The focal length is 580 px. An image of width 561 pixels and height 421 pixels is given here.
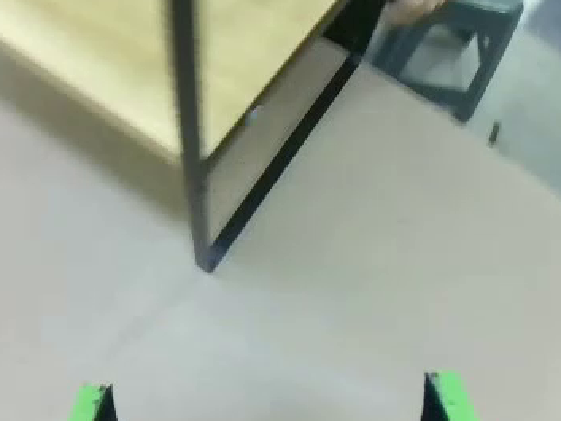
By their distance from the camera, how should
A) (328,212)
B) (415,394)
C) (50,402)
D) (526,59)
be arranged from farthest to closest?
(526,59)
(328,212)
(415,394)
(50,402)

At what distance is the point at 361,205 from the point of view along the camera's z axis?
401 mm

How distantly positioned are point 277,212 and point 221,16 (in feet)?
0.57

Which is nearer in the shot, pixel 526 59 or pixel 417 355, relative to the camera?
pixel 417 355

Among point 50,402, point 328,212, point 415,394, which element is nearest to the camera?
point 50,402

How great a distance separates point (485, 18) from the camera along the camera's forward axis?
1092 mm

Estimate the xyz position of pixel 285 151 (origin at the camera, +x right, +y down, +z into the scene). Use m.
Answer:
(0.004, -0.042, 0.406)

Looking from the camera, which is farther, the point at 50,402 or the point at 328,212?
the point at 328,212

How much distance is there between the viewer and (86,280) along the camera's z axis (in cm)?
36.3

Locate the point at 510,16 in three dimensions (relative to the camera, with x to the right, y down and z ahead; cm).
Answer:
(47.9, -40.1, 107.4)

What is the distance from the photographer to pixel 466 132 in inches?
17.05

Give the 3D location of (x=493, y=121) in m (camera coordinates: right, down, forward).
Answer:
(0.559, -0.234, 1.420)

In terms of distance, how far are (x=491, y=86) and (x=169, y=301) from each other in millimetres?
1301

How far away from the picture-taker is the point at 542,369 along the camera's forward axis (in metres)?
0.38

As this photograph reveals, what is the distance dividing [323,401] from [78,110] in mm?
270

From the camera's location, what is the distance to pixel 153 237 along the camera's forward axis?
0.38 m

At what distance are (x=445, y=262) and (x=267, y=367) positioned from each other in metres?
0.14

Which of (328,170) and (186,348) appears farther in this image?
(328,170)

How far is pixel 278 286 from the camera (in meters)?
0.38

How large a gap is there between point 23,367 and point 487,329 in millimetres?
319

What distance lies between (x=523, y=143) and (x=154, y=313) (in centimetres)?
130.0

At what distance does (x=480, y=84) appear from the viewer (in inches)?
48.22

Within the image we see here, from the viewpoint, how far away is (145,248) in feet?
1.23
